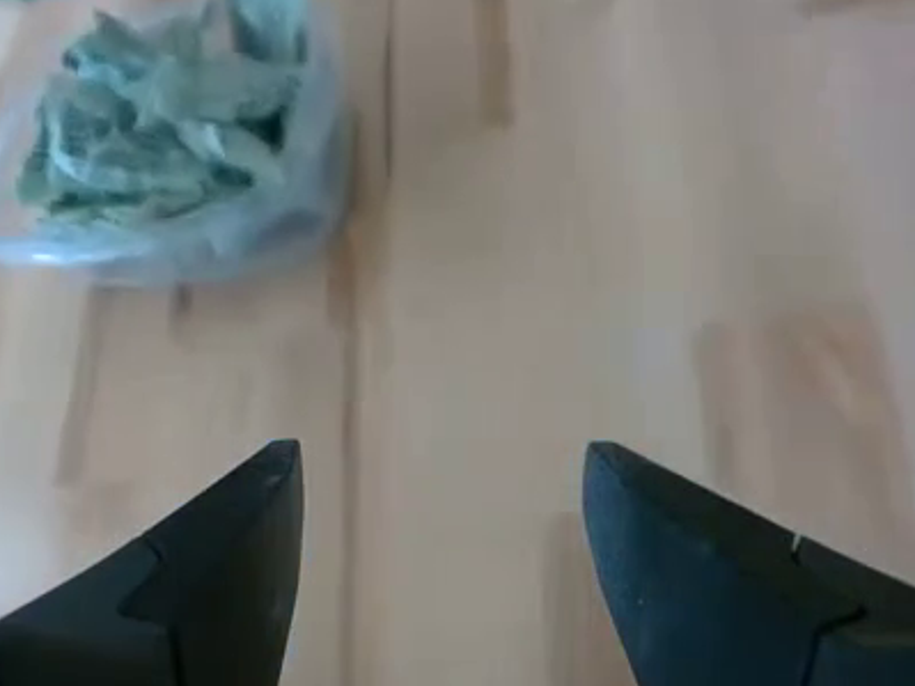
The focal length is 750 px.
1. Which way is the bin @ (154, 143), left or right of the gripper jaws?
Left
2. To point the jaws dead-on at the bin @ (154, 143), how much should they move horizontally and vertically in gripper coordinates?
Left: 3.3 inches, then up: 1.3 inches
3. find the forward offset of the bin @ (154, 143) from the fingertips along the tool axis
Approximately 6.2 inches
